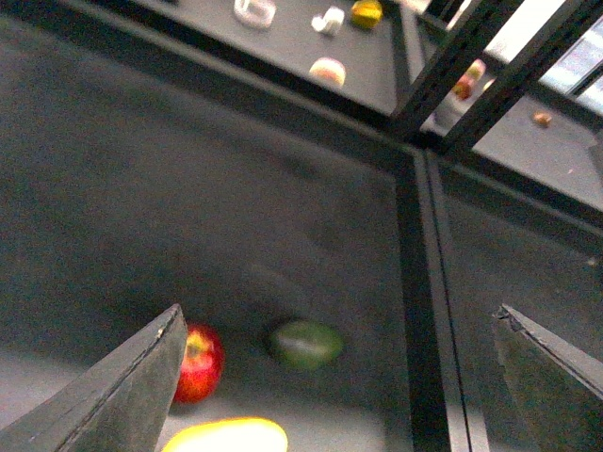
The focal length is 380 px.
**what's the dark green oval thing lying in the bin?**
looks like an avocado

**Estimate the camera's range to the spot at (227, 437). No need to be exact.**
0.32 meters

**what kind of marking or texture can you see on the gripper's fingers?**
they have fine, closely spaced ridges or lines running across them.

**Would you say the spot at (197, 363) lies more than 0.19 meters from where the camera is? Yes or no?**
yes

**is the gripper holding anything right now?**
no, the gripper is open and there's nothing between its fingers.

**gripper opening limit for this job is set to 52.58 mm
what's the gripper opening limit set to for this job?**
the gripper opening limit is set to 52.58 mm.

